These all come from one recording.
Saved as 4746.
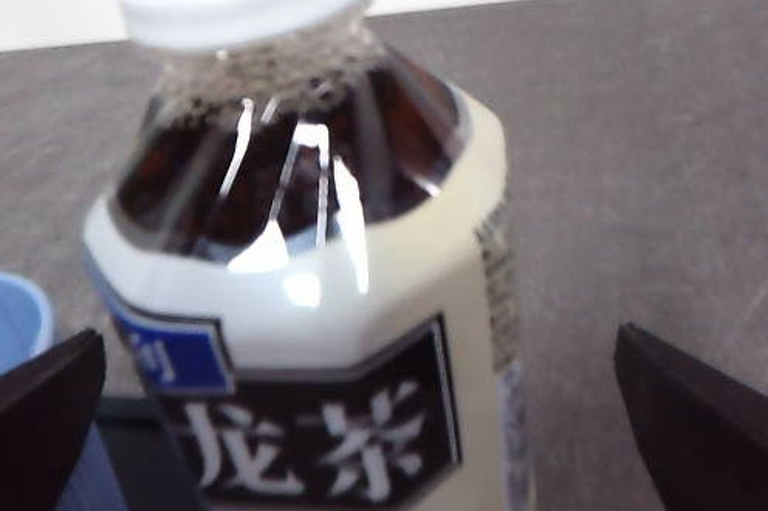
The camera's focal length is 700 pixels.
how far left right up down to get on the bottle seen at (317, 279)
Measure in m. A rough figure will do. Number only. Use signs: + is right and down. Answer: (-0.01, -0.03)
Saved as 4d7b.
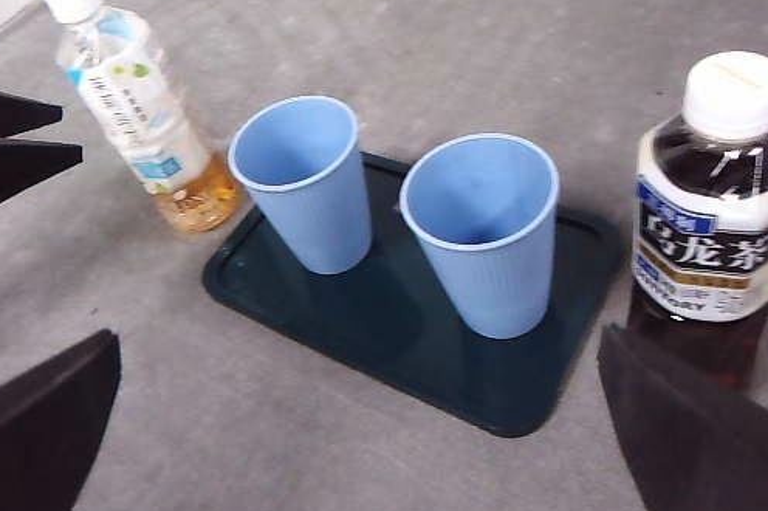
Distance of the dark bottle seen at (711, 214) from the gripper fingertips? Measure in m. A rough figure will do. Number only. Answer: 0.19
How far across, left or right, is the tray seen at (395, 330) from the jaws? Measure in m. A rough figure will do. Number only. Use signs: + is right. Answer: +0.02
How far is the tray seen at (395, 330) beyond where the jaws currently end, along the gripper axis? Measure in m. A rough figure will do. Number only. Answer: 0.28
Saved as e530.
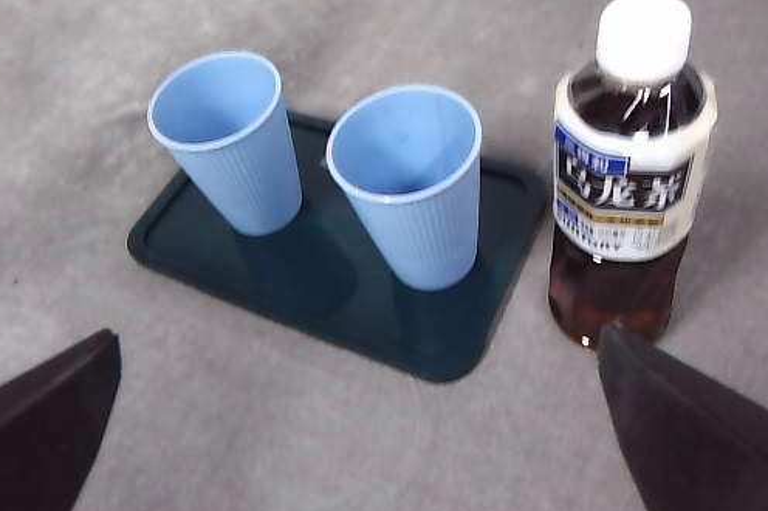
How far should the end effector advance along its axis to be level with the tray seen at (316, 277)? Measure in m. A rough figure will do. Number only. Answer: 0.29
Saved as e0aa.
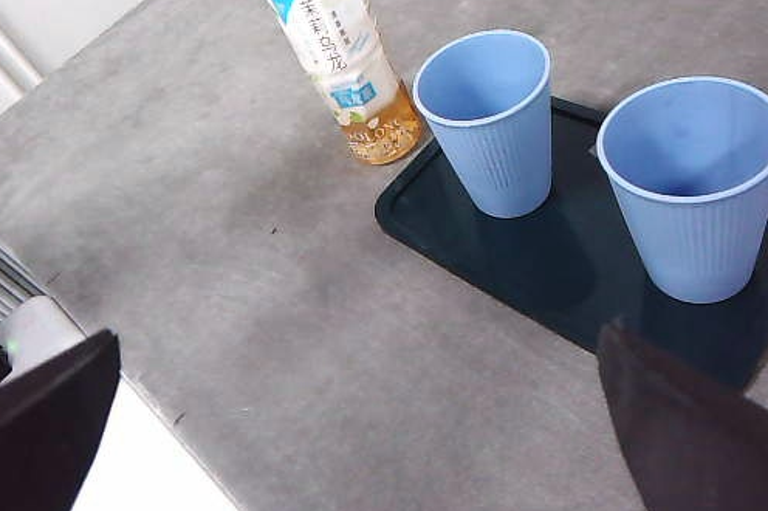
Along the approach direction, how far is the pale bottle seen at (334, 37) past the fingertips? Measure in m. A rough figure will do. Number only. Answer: 0.36
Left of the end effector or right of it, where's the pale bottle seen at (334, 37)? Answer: left
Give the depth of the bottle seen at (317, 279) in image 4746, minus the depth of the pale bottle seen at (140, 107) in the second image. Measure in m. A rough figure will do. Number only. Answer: -0.37
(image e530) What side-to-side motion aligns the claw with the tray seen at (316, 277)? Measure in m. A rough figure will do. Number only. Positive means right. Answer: -0.03
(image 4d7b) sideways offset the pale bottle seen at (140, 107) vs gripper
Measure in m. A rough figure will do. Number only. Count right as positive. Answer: -0.14
